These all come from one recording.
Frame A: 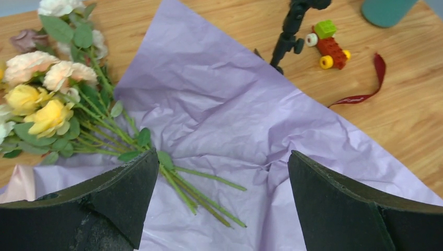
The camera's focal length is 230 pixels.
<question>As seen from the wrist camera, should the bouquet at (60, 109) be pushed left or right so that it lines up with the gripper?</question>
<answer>Right.</answer>
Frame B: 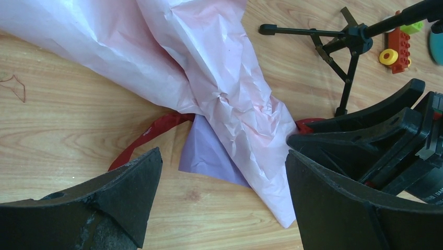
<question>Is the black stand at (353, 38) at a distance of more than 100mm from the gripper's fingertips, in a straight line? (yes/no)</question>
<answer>Yes.</answer>
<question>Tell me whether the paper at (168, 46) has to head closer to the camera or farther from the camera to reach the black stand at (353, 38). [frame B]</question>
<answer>Farther.</answer>
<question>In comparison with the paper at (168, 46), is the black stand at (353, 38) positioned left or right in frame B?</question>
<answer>Right.</answer>
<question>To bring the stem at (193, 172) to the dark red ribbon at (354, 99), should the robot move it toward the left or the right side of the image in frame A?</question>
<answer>Right.</answer>
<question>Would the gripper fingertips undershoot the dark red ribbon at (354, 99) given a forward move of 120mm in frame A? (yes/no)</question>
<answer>Yes.</answer>
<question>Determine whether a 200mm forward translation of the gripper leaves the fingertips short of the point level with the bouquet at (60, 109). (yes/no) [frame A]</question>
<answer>No.</answer>
